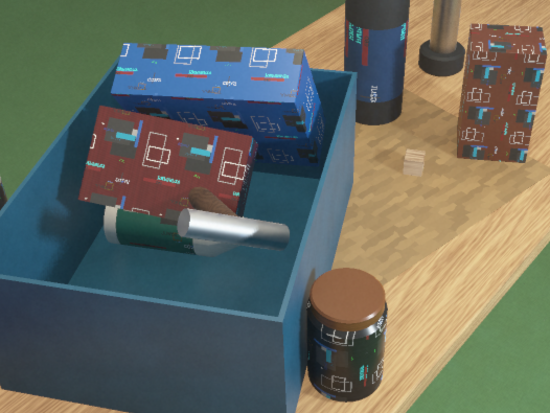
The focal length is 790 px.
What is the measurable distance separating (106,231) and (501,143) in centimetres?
53.0

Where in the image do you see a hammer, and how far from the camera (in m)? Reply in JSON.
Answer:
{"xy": [227, 224], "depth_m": 0.750}

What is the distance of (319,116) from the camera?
0.916 meters

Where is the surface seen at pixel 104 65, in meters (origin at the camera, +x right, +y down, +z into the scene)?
(-0.545, -0.450, 2.514)

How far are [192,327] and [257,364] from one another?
66 millimetres

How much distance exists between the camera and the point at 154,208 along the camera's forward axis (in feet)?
2.764

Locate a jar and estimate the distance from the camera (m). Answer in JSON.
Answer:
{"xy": [346, 334], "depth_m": 0.723}

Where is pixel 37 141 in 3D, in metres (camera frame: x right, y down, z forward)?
(-0.662, -0.181, 2.205)

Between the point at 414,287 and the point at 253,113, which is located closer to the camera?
the point at 253,113

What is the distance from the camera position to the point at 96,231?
0.985 metres

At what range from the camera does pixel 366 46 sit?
3.515ft

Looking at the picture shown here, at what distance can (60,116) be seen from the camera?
7.538 ft

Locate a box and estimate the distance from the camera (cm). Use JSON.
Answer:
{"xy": [228, 94], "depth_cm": 80.9}

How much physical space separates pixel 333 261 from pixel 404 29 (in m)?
0.351

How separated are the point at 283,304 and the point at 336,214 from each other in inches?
10.50

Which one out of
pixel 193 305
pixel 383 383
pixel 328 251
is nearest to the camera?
pixel 193 305

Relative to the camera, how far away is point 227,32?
265.1 cm

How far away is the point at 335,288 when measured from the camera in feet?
2.441

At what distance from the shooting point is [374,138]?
1.128 meters
